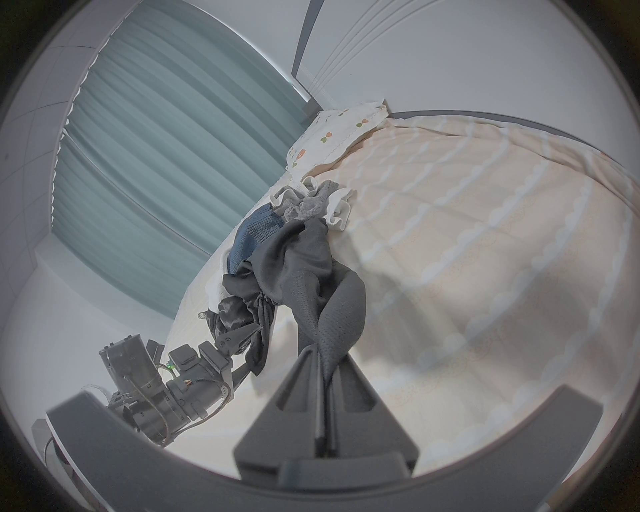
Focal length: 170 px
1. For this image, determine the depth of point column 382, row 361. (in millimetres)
~154 millimetres
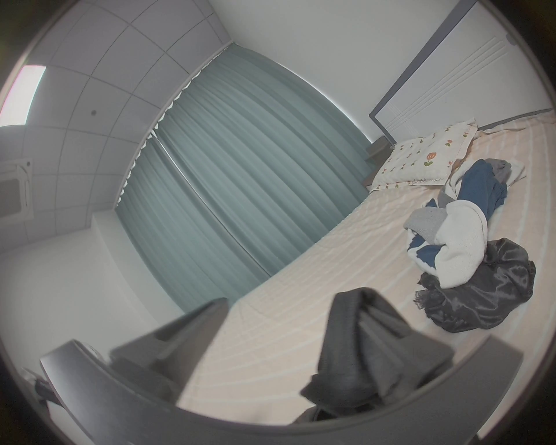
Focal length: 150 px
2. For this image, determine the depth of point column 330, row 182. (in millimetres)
~1372 millimetres
